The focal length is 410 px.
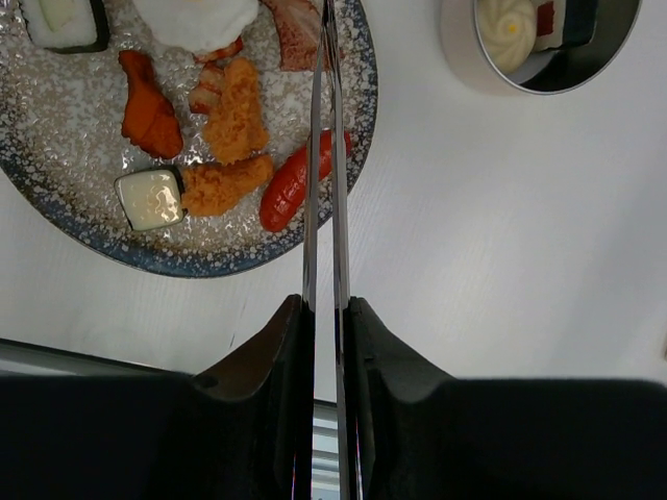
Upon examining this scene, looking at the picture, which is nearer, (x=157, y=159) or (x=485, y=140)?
(x=157, y=159)

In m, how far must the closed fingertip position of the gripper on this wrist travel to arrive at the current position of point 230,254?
0.198

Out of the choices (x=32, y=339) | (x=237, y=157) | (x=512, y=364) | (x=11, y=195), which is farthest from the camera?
(x=512, y=364)

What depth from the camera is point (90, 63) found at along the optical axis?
0.912ft

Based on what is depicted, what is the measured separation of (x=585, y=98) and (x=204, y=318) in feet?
1.237

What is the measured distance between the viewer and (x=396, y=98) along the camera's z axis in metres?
0.320

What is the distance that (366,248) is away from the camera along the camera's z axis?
356 mm

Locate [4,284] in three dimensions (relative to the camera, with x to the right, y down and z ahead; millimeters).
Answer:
(-269, 25, 327)

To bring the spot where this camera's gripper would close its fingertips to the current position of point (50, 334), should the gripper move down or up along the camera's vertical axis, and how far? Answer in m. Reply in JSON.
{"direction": "down", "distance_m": 0.050}

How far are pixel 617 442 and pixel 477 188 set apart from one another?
34.5 centimetres

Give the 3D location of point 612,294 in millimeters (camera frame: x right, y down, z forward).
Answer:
(281, 41, 407)

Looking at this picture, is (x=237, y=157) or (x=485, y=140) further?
(x=485, y=140)

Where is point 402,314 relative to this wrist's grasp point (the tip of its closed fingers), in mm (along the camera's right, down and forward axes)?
(65, 37, 233)

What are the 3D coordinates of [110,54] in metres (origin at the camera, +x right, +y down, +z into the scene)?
(-0.155, -0.138, 0.278)

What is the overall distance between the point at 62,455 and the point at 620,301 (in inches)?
19.46

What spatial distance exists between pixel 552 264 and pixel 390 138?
0.202m

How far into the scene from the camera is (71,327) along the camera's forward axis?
1.131 feet

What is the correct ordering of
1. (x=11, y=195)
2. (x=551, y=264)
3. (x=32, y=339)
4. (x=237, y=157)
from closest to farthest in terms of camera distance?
(x=237, y=157), (x=11, y=195), (x=32, y=339), (x=551, y=264)

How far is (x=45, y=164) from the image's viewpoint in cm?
29.1

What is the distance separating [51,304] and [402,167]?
0.315 m

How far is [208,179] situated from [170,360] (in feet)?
0.596

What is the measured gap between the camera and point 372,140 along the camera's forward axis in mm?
327

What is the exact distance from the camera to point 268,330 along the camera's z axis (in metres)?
0.108

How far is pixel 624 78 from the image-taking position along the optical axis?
33.9 centimetres

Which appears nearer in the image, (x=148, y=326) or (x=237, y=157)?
(x=237, y=157)

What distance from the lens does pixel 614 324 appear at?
0.420m

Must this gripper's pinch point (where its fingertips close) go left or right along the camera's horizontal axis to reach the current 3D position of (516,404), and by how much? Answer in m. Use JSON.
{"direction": "right", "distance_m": 0.017}
